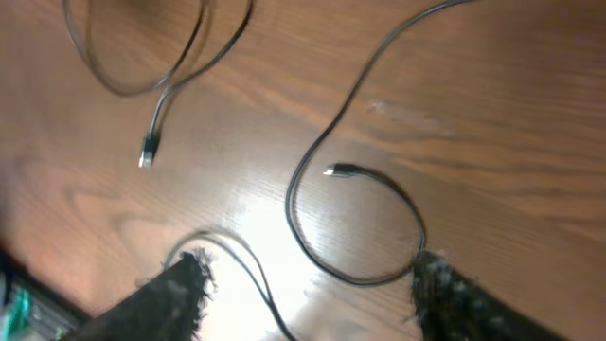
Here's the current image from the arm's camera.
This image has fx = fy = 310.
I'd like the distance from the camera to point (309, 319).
Approximately 355 mm
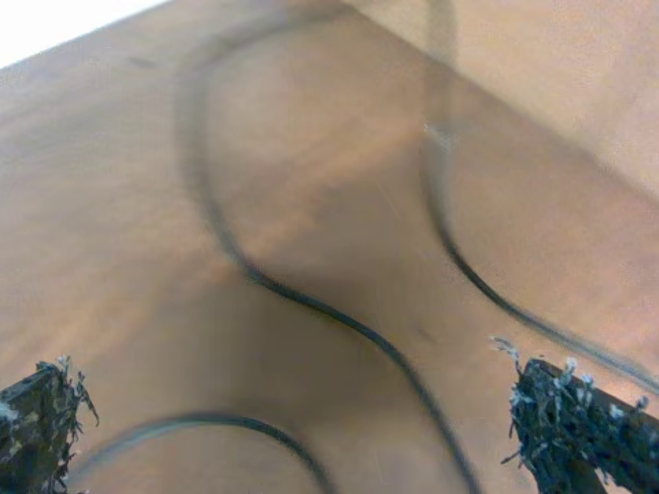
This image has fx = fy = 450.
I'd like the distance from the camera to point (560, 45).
Approximately 298 mm
